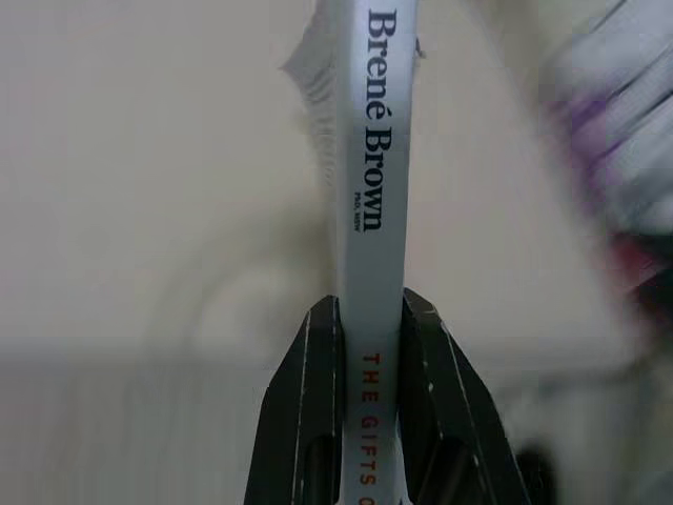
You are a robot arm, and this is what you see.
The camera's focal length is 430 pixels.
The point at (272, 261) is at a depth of 29.8 centimetres.
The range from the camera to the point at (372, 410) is 8.9 centimetres.
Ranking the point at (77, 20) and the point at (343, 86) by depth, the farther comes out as the point at (77, 20).
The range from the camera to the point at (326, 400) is 6.9 centimetres.
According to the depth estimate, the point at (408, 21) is 7.1 centimetres from the camera.
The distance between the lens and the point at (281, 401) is 6.9 centimetres.
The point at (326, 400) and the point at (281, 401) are 0.7 centimetres apart.
